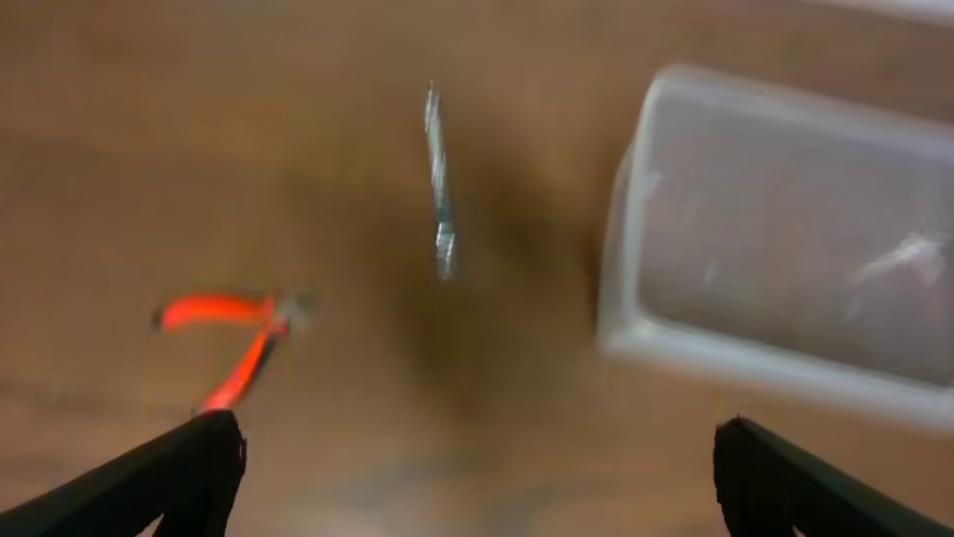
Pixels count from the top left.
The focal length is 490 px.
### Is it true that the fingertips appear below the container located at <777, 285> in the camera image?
yes

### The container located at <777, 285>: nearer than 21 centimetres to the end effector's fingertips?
no

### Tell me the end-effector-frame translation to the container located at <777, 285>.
right: 23.7 centimetres, down: 10.8 centimetres, forward: 26.9 centimetres

